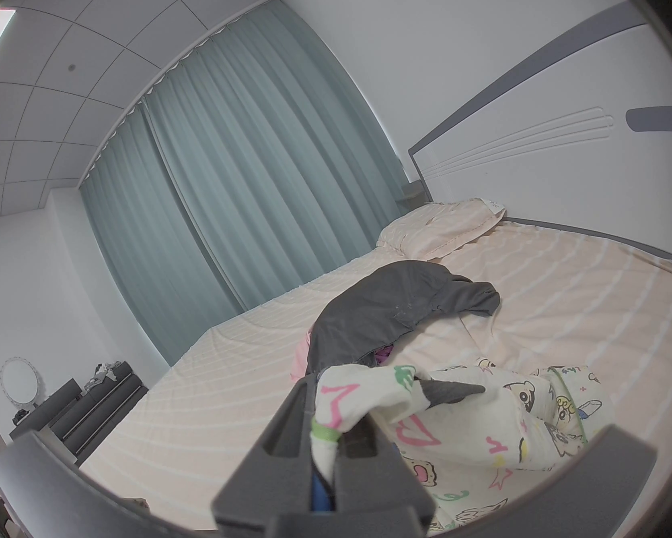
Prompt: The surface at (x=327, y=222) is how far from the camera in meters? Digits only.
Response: 1.56

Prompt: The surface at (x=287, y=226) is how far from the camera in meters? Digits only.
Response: 1.57

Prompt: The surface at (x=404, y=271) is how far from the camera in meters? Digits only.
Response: 0.58

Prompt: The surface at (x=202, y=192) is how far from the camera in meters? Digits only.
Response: 1.49

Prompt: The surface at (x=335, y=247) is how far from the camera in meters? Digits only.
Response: 1.61

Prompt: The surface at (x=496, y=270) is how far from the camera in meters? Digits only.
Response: 0.49

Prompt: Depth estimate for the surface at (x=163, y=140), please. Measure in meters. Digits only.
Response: 1.35

